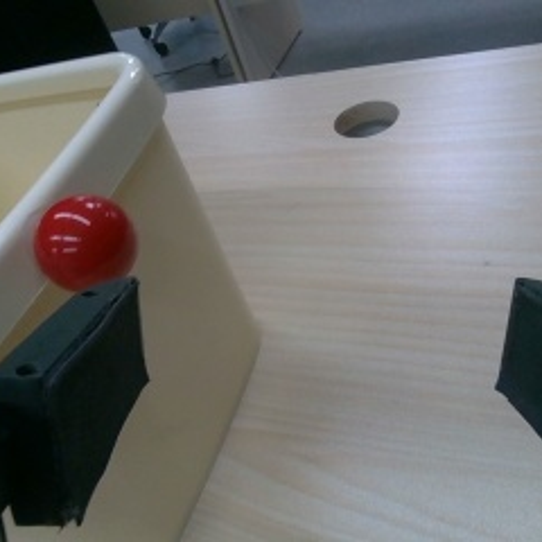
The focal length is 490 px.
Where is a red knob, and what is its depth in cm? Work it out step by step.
Position in the image: (84, 242)
Edge pixels: (35, 242), (136, 242)
Apparent span = 136 - 35 = 101 px
Physical span ~ 2.5 cm
Depth = focal length * physical span / apparent span = 490 * 2.5 / 101 = 12.1 cm
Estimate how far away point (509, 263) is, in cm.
25.1
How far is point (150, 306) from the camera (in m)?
0.179
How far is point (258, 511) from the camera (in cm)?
20.6
